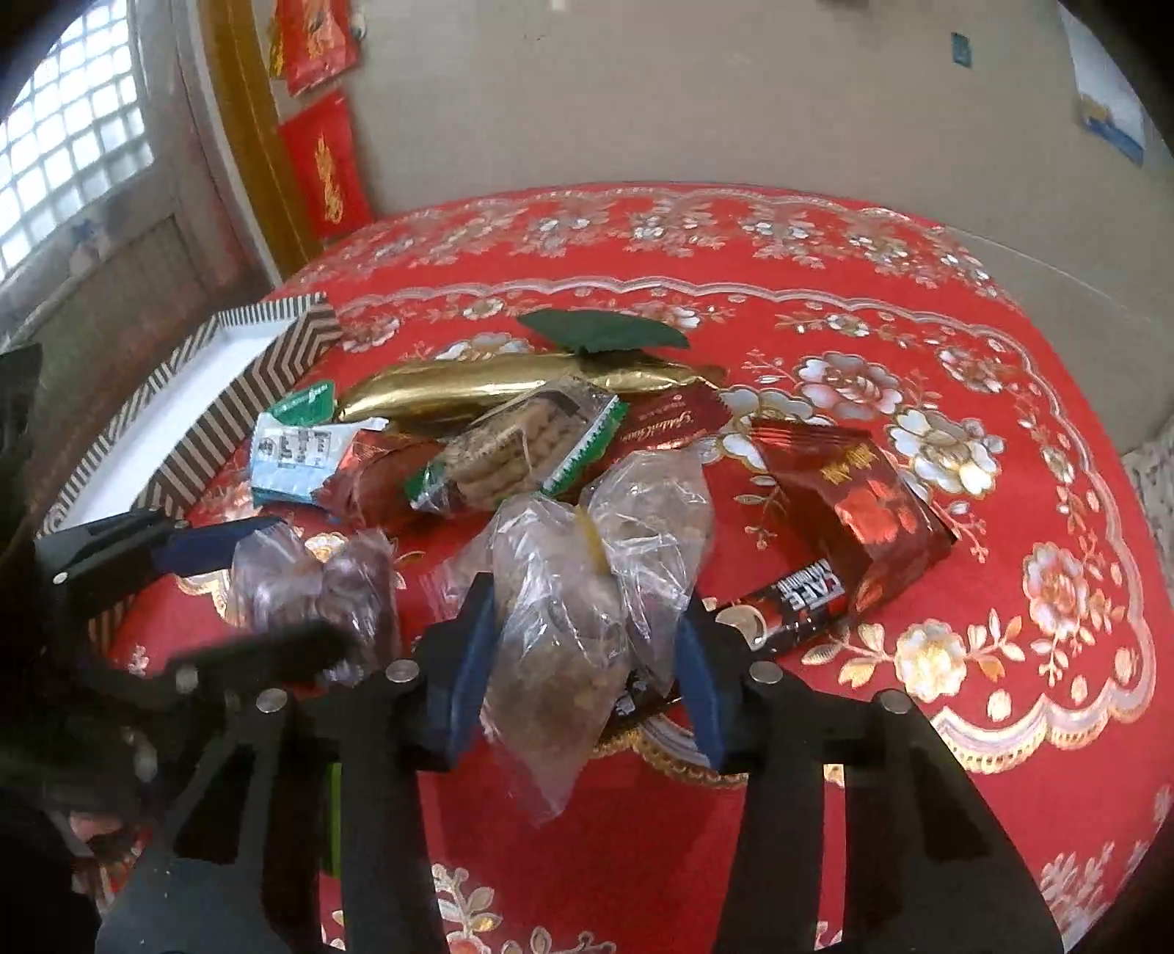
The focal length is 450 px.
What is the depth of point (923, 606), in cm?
11.8
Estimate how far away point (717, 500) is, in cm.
16.0
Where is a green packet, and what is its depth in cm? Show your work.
Location: (536, 442)
Edges: (415, 509), (623, 402)
Size in pixels = √((623 - 415)² + (509 - 402)²) = 234 px
Physical size ≈ 8.0 cm
Distance = focal length · physical size / size in pixels = 450 · 8.0 / 234 = 15.4 cm
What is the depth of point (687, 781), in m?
0.10
